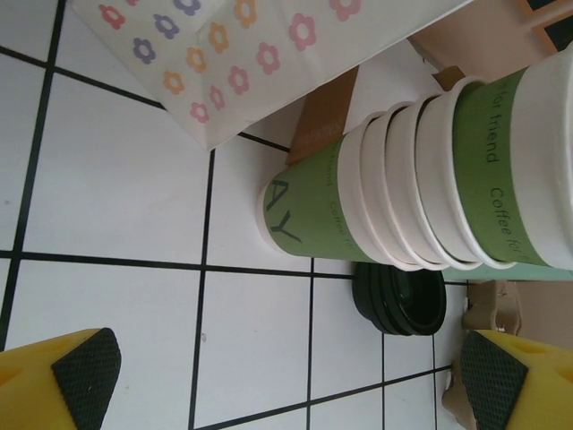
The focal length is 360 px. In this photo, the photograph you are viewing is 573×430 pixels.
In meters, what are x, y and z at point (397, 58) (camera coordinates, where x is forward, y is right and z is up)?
(0.363, 0.117, 0.163)

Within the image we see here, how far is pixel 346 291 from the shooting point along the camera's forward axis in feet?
1.05

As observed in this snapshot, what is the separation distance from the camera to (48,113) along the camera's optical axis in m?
0.18

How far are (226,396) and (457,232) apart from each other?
0.588 ft

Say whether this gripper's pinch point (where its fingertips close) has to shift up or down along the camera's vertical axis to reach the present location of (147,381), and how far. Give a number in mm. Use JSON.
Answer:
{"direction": "down", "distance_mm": 60}

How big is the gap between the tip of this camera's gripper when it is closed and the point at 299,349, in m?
0.20

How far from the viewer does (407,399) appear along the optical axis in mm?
363

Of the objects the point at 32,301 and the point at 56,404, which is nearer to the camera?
the point at 56,404

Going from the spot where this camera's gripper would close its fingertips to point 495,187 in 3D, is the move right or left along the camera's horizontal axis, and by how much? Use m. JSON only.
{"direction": "right", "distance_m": 0.074}

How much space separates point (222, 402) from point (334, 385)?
0.357 ft

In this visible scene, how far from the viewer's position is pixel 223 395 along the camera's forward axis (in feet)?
0.76

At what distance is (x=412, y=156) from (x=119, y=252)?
16.2cm

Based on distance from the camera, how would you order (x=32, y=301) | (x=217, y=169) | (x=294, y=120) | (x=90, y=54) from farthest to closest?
(x=294, y=120)
(x=217, y=169)
(x=90, y=54)
(x=32, y=301)

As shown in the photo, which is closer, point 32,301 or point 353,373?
point 32,301

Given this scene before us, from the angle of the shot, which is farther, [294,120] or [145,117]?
[294,120]

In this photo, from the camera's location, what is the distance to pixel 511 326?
47.5 centimetres

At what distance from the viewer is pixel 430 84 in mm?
403

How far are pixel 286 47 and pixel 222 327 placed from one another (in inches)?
6.83

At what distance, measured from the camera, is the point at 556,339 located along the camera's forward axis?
0.60 m

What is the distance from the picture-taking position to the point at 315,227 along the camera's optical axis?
20.4 cm

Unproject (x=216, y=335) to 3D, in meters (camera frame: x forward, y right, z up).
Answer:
(0.232, -0.045, -0.078)

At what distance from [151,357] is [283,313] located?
0.332 ft

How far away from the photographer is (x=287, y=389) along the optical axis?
26.4 centimetres

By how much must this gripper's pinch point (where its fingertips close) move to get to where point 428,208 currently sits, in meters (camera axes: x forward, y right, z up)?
(0.053, 0.058, 0.038)

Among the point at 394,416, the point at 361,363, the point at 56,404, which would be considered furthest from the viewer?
the point at 394,416

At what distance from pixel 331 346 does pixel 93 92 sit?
25.4cm

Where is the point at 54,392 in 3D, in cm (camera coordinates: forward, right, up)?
(7.1, -4.7, -3.5)
